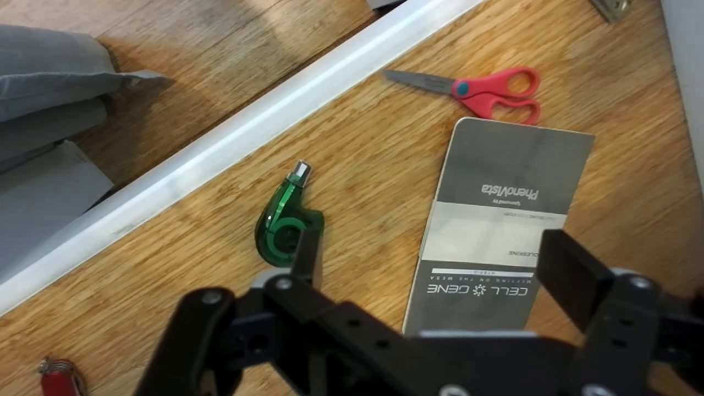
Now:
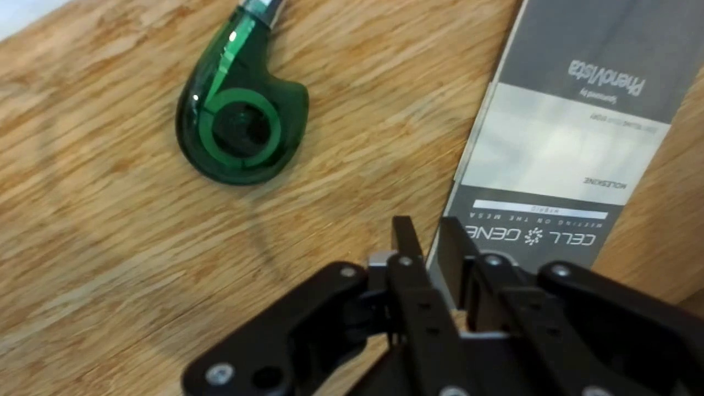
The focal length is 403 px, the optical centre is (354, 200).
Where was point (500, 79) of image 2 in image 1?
[438, 199]
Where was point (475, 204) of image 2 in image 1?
[433, 271]
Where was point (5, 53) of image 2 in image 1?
[176, 208]
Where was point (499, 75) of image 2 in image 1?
[436, 196]
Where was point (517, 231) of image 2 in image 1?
[466, 287]
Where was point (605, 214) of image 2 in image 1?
[531, 274]
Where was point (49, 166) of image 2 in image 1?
[190, 260]
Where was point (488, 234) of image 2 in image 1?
[446, 289]
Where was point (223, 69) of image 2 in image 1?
[278, 211]
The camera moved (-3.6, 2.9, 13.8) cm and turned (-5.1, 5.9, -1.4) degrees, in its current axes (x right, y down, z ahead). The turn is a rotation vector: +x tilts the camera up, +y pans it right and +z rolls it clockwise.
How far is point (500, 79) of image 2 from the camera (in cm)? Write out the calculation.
Same point in image 1: (438, 199)
Lens distortion: small
Without the rotation = (438, 199) rotated by (5.1, -5.9, 1.4) degrees = (396, 165)
Shift in x = 396 − 500 = -104 px
Pixels from centre = 396 − 354 = 42 px
Depth = (focal length × move right − pixels from centre × move ahead) ÷ shift = (403 × (-3.6) − 42 × 13.8) ÷ (-104) = (-1450.8 − 579.6) ÷ (-104) = -2030.4 ÷ (-104) = 19.5 cm
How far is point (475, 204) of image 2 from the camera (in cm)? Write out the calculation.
Same point in image 1: (433, 271)
Lens distortion: small
Without the rotation = (433, 271) rotated by (5.1, -5.9, 1.4) degrees = (389, 235)
Shift in x = 389 − 475 = -86 px
Pixels from centre = 389 − 354 = 35 px
Depth = (focal length × move right − pixels from centre × move ahead) ÷ shift = (403 × (-3.6) − 35 × 13.8) ÷ (-86) = (-1450.8 − 483) ÷ (-86) = -1933.8 ÷ (-86) = 22.5 cm
